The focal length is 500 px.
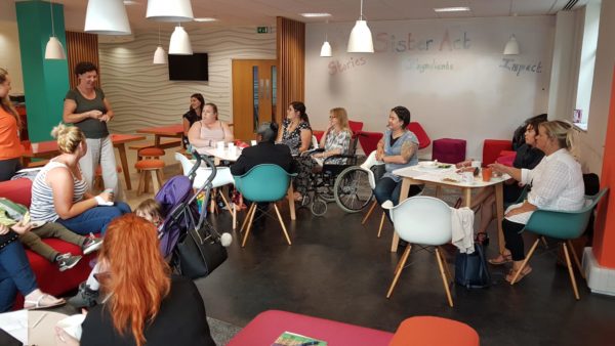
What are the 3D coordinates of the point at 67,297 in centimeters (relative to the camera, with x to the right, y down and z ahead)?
(-173, 90, 359)

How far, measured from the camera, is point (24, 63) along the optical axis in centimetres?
810

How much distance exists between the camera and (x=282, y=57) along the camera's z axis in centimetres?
973

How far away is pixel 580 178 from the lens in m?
3.69

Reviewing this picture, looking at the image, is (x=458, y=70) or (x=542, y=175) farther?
(x=458, y=70)

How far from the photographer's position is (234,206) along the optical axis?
5410mm

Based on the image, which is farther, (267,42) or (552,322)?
(267,42)

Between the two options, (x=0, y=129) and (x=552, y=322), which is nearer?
(x=552, y=322)

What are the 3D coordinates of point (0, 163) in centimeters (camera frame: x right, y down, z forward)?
(-256, -8, 415)

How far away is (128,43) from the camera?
45.0ft

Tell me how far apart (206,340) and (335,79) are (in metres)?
9.39

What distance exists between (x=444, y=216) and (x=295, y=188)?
311 cm

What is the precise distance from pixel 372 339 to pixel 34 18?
7962 mm

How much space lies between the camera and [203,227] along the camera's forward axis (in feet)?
11.1

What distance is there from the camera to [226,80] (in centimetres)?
1246

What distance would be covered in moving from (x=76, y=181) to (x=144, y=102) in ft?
35.1

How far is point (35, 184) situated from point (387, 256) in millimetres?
2956

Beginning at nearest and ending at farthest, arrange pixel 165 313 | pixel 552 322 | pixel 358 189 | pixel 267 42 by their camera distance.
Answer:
pixel 165 313
pixel 552 322
pixel 358 189
pixel 267 42

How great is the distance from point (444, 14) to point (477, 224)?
495 centimetres

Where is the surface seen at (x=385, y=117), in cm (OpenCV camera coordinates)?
(164, -117, 1040)

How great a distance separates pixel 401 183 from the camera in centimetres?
487

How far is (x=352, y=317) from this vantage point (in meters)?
3.41

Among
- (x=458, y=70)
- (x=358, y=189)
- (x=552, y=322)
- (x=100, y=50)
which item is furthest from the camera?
(x=100, y=50)
